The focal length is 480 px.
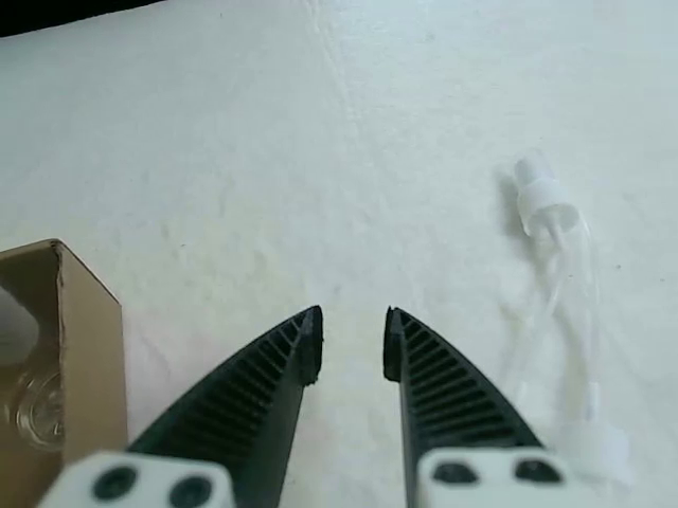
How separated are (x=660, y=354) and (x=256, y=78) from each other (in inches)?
10.47

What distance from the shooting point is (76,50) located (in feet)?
1.09

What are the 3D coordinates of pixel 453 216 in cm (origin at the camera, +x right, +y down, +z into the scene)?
(5.3, -1.9, 24.0)

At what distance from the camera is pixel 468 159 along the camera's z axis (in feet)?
0.86

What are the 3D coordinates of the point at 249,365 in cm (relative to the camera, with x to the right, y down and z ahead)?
(-2.2, 2.4, 10.3)

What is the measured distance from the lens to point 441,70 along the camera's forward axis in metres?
0.30

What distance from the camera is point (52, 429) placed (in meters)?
0.19

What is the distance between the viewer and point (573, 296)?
0.21 metres

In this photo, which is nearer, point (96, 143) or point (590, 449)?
point (590, 449)

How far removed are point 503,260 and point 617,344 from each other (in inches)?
2.27

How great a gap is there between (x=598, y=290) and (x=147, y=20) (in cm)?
34.5

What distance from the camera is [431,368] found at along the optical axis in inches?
4.37

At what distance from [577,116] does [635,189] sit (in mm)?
58

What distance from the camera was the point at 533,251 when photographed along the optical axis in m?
0.23

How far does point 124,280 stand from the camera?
0.23 meters

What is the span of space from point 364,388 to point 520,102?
19.7 centimetres

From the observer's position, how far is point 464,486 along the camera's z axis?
0.07 meters

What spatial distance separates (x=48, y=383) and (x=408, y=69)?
0.26 meters

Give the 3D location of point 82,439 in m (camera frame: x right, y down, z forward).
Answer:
(-0.081, 0.056, 0.145)

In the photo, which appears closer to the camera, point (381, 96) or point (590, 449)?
point (590, 449)
